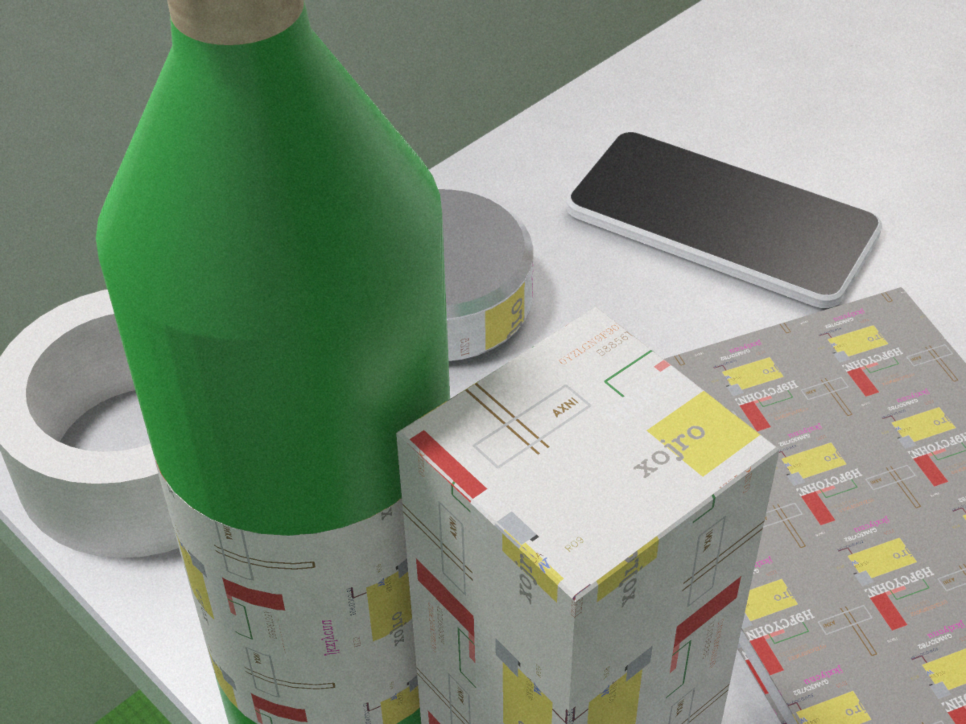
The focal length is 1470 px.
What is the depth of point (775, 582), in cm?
55.8
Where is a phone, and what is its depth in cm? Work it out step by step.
Pixel: (726, 218)
Opposite edges: (591, 166), (861, 266)
Apparent span = sqrt((861 - 591)**2 + (266 - 166)**2) = 288 px
Physical span ~ 14.2 cm
Depth = focal length * physical span / apparent span = 1470 * 14.2 / 288 = 72.5 cm
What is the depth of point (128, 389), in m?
0.647
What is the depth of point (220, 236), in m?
0.338
